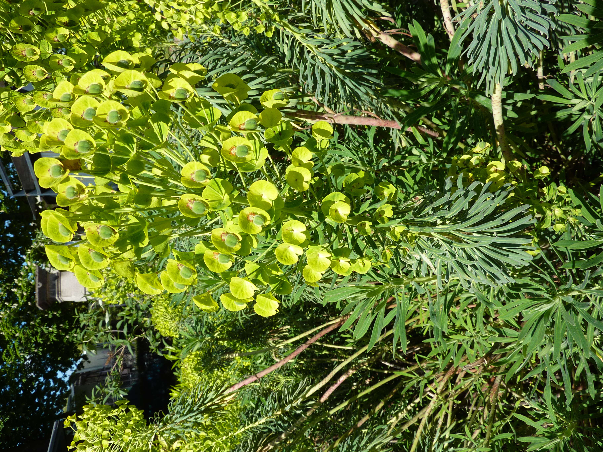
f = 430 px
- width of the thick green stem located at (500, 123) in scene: 0.3 inches
